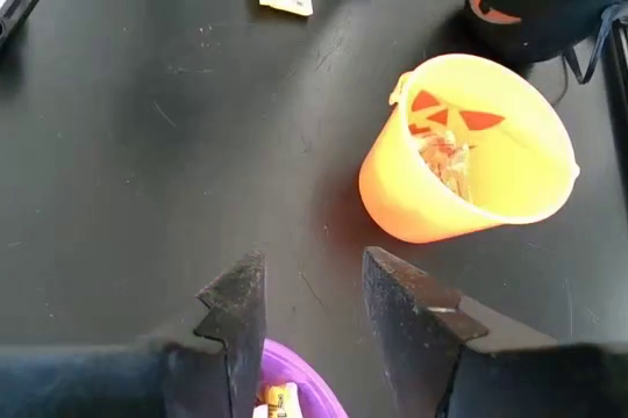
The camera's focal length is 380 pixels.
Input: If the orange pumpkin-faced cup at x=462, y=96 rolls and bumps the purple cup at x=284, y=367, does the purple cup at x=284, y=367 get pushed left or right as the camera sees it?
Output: Left.
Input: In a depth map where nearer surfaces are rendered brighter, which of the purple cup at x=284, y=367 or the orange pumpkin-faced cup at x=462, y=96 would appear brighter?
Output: The purple cup.
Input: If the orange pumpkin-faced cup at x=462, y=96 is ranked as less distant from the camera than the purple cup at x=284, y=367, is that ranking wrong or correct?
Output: Wrong.
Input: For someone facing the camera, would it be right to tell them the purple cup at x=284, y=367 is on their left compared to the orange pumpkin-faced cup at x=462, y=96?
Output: No.
